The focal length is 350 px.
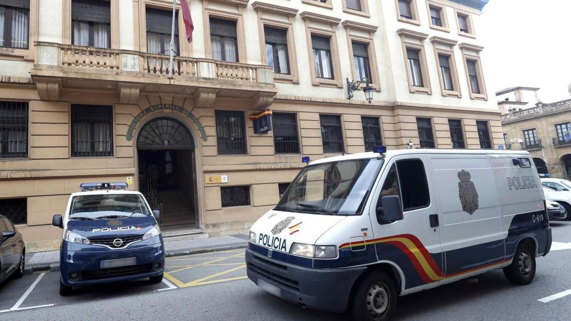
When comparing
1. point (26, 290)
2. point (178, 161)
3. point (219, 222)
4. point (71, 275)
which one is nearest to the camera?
point (71, 275)

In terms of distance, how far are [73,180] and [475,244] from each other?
11819 millimetres

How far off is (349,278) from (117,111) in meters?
11.4

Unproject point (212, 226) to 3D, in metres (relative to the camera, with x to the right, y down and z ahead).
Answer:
(-2.78, 2.51, 13.23)

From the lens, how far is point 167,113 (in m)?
13.4

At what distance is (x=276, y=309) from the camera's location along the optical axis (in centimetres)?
457

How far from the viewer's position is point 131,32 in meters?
13.2

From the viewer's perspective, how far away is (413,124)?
18.7m

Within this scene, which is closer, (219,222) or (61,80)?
(61,80)

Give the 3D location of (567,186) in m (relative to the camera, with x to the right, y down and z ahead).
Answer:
(11.22, 1.02, 13.86)

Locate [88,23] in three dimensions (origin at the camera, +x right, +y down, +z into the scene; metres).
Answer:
(-7.34, -5.09, 12.96)

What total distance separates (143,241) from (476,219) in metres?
5.35

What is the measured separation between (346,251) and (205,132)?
430 inches

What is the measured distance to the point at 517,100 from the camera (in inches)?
2103

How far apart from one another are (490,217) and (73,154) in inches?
487

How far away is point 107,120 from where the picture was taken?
41.2ft

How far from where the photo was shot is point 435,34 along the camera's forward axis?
20.9 meters

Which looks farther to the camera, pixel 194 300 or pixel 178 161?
pixel 178 161

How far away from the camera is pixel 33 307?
17.4 ft

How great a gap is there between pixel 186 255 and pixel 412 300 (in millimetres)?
7047

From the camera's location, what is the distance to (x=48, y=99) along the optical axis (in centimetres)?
1155

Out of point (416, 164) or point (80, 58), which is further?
point (80, 58)

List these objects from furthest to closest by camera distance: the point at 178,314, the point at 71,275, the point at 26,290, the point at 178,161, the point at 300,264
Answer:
the point at 178,161, the point at 26,290, the point at 71,275, the point at 178,314, the point at 300,264
